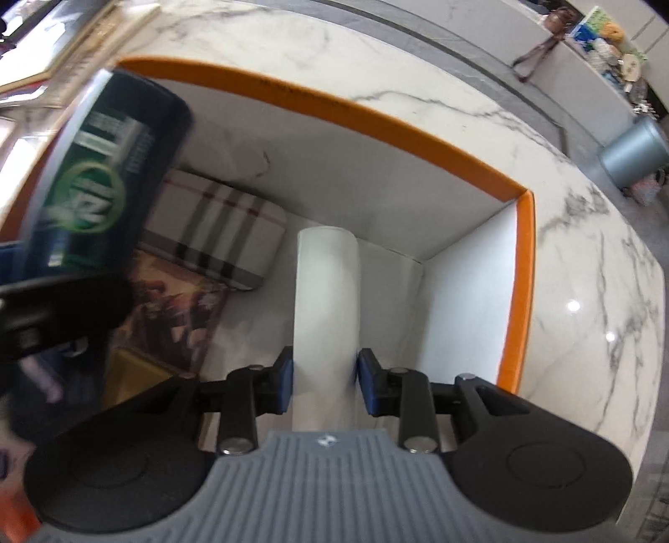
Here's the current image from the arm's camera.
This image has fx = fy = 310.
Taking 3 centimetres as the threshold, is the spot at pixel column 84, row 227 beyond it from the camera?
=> yes
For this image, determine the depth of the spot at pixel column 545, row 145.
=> Looks like 29.7 centimetres.
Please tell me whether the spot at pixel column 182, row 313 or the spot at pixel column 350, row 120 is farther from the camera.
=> the spot at pixel column 182, row 313
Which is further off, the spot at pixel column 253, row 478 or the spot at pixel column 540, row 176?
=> The spot at pixel column 540, row 176 is the farther one.
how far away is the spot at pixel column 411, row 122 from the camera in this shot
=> About 25.8 centimetres from the camera.
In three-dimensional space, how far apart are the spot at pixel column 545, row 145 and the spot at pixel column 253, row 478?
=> My estimate is 43.1 centimetres.
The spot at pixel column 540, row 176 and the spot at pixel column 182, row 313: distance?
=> They're about 36.3 centimetres apart.
